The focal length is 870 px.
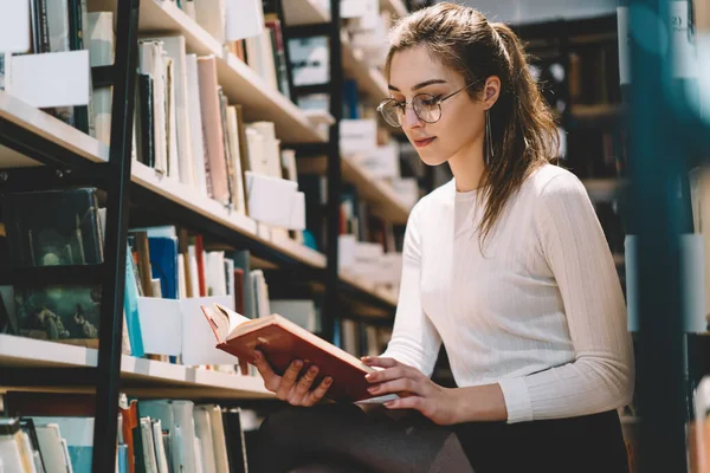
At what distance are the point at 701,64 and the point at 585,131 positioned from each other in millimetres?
3423

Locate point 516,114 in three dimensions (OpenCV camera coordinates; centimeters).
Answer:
(28, -21, 150)

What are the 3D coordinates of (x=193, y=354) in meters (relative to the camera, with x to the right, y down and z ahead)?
(-0.31, 0.23, 1.68)

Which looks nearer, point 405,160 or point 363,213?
point 363,213

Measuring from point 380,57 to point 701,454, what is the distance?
275 centimetres

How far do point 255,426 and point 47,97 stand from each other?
179cm

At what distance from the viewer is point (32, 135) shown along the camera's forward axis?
136 centimetres

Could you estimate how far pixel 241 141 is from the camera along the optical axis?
2.19m

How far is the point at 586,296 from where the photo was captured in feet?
4.16

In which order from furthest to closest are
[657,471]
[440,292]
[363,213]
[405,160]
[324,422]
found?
[405,160]
[363,213]
[440,292]
[324,422]
[657,471]

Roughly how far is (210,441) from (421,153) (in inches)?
32.5

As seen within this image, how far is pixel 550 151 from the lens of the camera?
152 centimetres

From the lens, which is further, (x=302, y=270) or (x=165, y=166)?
(x=302, y=270)

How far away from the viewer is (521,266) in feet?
4.50

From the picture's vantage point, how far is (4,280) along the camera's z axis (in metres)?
1.49

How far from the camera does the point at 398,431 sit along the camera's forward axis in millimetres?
1166

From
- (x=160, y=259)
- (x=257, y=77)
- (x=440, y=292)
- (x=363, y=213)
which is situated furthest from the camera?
(x=363, y=213)

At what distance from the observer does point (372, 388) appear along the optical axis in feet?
4.02

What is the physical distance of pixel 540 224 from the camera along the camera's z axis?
4.41 ft

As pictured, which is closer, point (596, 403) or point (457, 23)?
point (596, 403)

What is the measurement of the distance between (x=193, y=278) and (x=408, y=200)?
2012mm

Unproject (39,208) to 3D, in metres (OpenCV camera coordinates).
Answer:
(-0.54, -0.05, 1.49)

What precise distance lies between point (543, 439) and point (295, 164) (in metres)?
1.62
